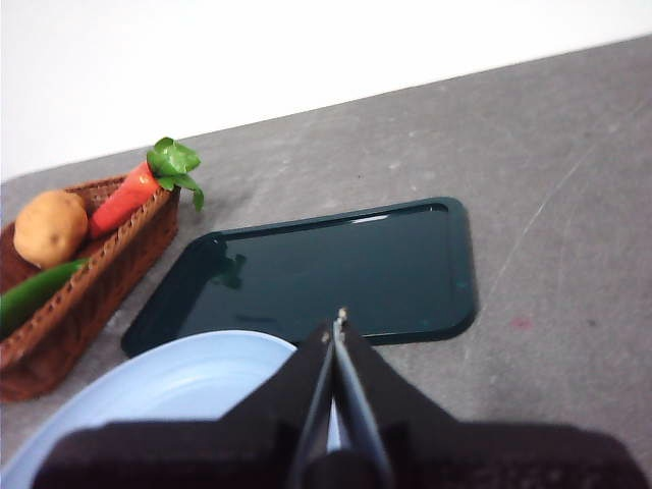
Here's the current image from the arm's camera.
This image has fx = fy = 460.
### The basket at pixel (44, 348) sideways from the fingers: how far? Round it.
It's 19 cm to the left.

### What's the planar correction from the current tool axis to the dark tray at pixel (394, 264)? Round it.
The gripper should go 5 cm to the right and 7 cm down.

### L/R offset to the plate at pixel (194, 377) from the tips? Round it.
Around 9 cm to the left.

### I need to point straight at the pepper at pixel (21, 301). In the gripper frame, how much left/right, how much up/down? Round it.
The sideways and vertical offset from the gripper's axis to the pepper at pixel (21, 301) is 26 cm to the left and 11 cm down.

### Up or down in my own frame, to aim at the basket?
Down in the wrist-cam view.

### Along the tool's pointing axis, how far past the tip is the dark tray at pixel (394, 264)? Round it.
About 20 cm along the axis.

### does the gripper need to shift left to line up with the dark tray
nope

